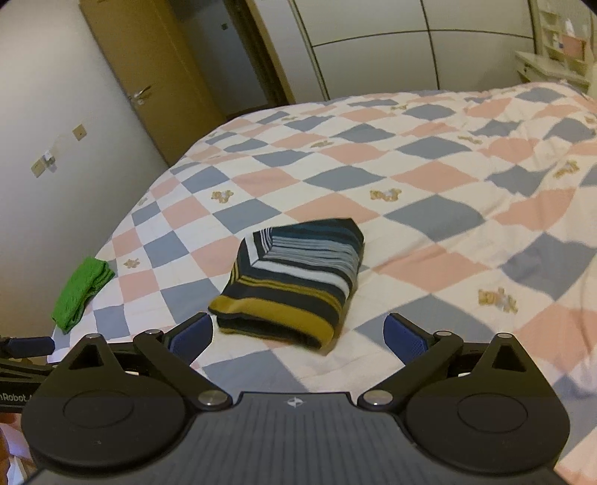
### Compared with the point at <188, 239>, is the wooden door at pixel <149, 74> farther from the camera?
Yes.

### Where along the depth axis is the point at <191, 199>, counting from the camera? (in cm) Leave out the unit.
87.1

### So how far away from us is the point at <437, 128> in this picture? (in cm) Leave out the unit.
74.9

